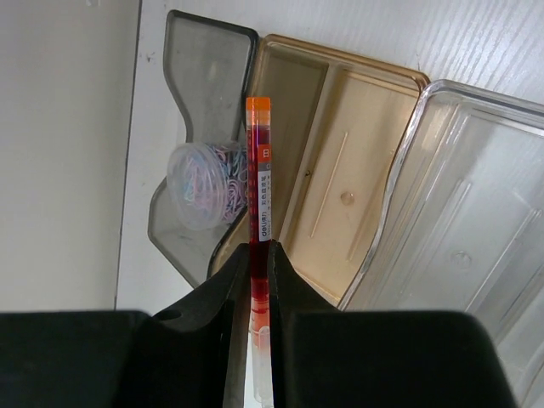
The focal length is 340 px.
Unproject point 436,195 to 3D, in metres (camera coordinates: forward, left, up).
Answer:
(0.178, -0.087, 0.006)

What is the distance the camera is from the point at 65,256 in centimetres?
43.3

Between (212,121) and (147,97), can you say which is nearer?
(212,121)

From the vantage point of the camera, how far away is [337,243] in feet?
0.73

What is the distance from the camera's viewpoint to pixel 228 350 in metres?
0.06

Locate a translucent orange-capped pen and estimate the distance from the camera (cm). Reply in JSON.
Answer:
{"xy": [259, 170], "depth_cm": 13.2}

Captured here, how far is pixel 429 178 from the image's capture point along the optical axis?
0.18 m

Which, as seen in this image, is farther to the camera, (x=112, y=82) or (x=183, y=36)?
(x=112, y=82)

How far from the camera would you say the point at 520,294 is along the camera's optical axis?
162mm

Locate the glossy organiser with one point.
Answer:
(374,71)

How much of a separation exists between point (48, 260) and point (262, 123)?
415 mm

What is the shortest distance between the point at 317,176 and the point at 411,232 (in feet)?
0.23

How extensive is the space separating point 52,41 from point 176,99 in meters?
0.18

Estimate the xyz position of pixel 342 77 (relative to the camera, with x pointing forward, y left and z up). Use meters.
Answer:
(0.197, -0.041, 0.076)

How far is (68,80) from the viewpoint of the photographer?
1.083ft

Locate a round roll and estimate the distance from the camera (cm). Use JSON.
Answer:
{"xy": [205, 182], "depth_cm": 21.6}

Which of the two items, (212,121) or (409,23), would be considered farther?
(212,121)

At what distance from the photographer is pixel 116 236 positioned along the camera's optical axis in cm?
47.3

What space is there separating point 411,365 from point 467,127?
0.17 m

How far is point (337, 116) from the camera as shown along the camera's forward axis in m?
0.20
